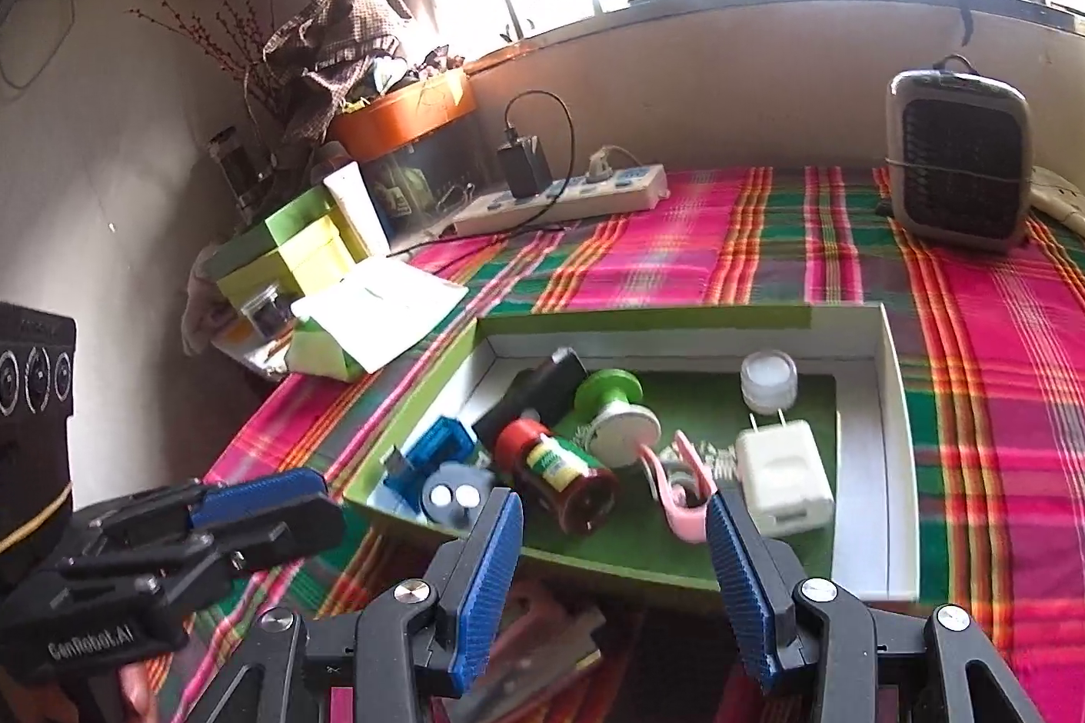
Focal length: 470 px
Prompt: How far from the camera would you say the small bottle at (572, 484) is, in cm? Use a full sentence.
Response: Relative to the camera, the small bottle at (572, 484) sits at a depth of 17.9 centimetres.

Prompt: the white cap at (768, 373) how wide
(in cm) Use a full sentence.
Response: Edge to edge, the white cap at (768, 373) spans 2.7 centimetres.

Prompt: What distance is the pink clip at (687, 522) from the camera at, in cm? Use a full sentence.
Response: Relative to the camera, the pink clip at (687, 522) sits at a depth of 17.2 centimetres.

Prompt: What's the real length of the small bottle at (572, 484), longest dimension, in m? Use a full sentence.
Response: The longest measurement of the small bottle at (572, 484) is around 0.062 metres.

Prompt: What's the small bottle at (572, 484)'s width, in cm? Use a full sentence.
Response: The real width of the small bottle at (572, 484) is roughly 2.7 centimetres.

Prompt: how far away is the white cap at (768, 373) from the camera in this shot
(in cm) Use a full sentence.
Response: Seen from the camera, the white cap at (768, 373) lies at a depth of 21.4 centimetres.

